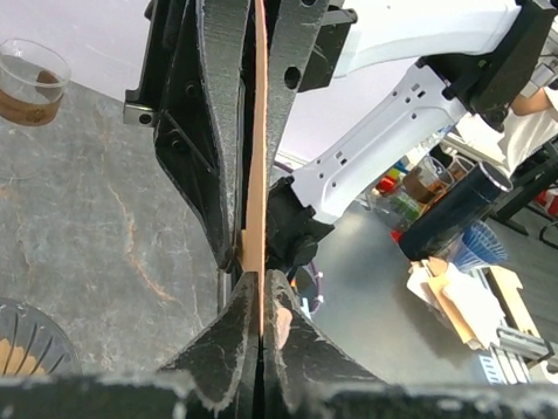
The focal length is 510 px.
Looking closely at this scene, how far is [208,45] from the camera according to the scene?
7.57 inches

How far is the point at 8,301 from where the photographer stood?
313 mm

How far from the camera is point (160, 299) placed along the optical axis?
57.0 centimetres

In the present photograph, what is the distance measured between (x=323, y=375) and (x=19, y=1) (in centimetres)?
79.2

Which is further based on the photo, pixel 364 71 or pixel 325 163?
pixel 364 71

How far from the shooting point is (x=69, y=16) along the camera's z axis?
71.9cm

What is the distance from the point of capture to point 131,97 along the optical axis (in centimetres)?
24.1

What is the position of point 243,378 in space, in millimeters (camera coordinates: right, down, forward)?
(-5, 25, 75)

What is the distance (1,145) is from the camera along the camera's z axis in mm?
592

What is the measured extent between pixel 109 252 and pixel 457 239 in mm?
621

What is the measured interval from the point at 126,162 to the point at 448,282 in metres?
0.547

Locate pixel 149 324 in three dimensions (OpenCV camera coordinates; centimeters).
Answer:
(-14.0, 12.4, 53.9)

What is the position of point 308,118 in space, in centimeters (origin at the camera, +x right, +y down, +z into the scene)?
(5.0, -15.8, 88.6)

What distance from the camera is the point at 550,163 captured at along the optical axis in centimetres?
368.3

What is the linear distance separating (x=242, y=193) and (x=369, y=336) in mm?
573

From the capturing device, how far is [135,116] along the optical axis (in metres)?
0.242

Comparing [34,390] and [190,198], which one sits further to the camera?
[190,198]

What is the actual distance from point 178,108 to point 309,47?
6.2cm

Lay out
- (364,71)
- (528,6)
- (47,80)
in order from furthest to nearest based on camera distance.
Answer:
(364,71)
(47,80)
(528,6)

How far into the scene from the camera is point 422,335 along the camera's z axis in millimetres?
788

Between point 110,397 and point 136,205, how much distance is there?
63.8 centimetres

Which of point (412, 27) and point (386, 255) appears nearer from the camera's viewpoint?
point (412, 27)

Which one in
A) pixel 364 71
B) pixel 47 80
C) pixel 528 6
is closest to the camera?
pixel 528 6
